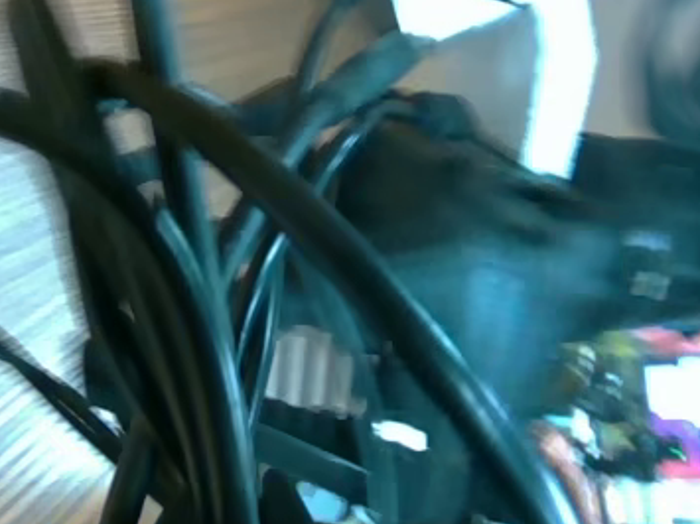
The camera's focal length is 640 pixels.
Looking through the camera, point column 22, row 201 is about 0.309 metres away.
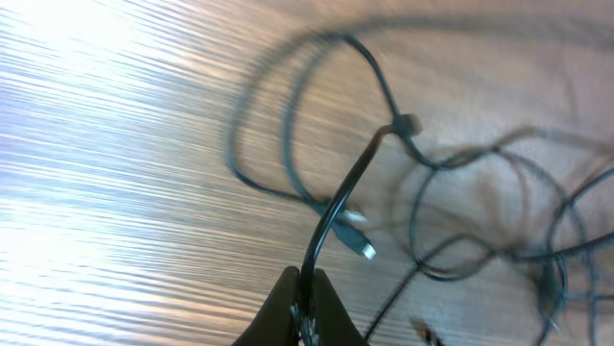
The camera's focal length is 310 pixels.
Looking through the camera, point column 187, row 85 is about 0.172 metres away.
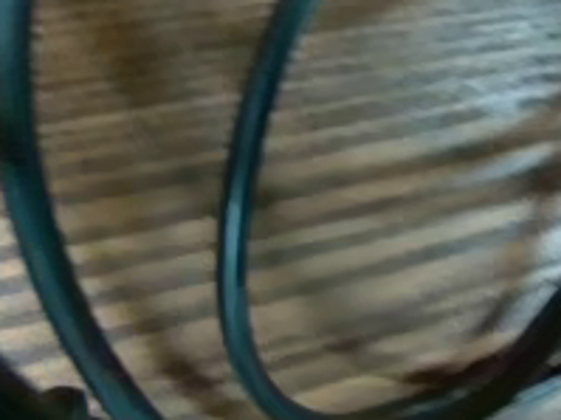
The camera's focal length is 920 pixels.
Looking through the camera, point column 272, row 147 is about 0.116 metres away.
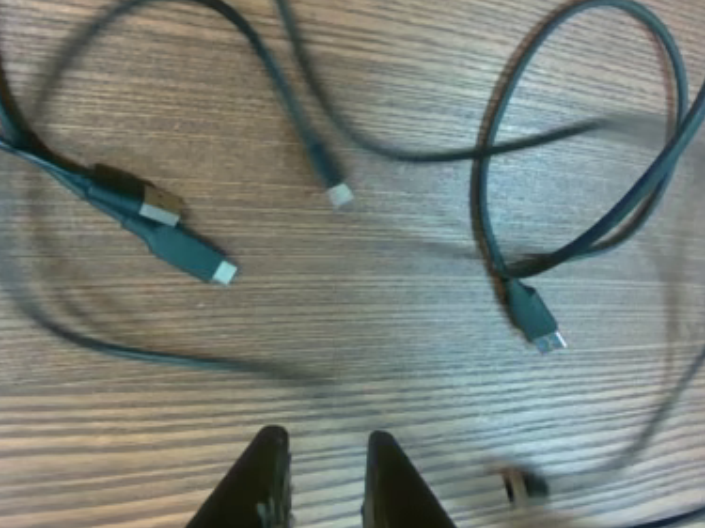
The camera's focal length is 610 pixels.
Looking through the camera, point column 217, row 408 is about 0.229 metres away.
